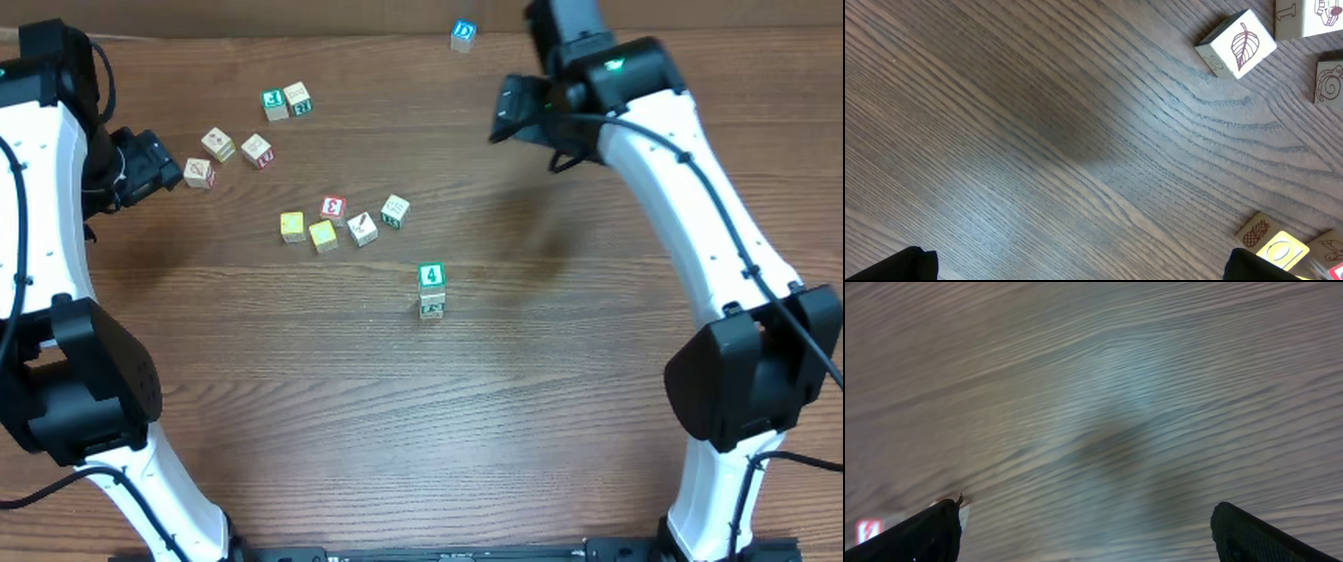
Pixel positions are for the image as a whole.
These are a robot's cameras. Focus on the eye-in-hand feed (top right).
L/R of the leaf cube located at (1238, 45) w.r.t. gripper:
Right
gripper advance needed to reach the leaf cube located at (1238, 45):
0.120 metres
